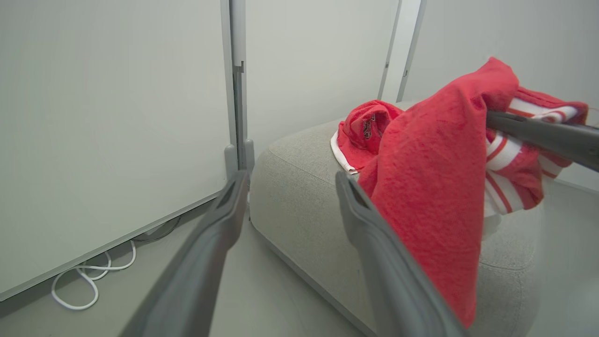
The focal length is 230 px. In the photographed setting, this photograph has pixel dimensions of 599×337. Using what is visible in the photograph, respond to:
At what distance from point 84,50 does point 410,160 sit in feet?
1.949

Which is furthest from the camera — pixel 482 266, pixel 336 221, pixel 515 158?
pixel 336 221

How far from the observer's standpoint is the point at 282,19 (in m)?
0.717

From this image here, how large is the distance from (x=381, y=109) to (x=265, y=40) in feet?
1.574

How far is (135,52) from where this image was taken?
1.569 feet

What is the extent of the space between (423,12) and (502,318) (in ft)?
4.410

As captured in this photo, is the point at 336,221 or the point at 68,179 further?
the point at 68,179

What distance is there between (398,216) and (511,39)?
1.210m

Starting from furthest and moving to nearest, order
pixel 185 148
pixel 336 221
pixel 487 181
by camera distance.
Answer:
pixel 185 148 > pixel 336 221 > pixel 487 181

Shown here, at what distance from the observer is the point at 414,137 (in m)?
0.197

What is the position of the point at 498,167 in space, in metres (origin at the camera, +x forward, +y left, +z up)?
(0.162, -0.147, -0.004)

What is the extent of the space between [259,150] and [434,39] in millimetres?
1056

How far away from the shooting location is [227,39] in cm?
62.7

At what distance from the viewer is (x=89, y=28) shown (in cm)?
40.8

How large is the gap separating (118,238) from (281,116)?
635 mm

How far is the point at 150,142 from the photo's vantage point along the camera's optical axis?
1.868ft

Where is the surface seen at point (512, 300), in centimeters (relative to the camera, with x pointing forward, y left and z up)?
(26.0, -26.0, -16.9)

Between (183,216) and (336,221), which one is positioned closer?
(336,221)

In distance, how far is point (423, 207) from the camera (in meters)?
0.193

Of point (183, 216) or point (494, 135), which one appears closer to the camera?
point (494, 135)

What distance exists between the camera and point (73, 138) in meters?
0.448

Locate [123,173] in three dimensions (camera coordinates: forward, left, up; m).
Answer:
(0.546, 0.429, -0.028)

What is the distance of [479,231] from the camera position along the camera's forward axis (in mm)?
173
